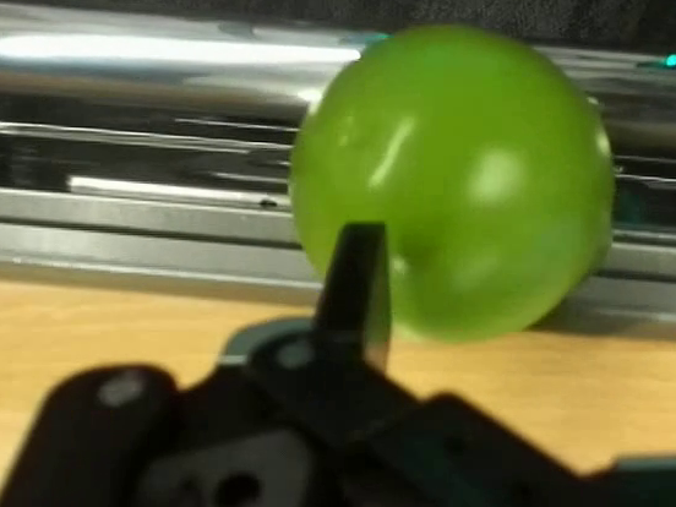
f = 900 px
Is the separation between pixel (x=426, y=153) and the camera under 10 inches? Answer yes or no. Yes
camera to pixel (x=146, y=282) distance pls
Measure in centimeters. 22.9 centimeters
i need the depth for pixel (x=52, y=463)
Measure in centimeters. 9.8 centimeters
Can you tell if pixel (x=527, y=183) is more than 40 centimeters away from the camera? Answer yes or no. No
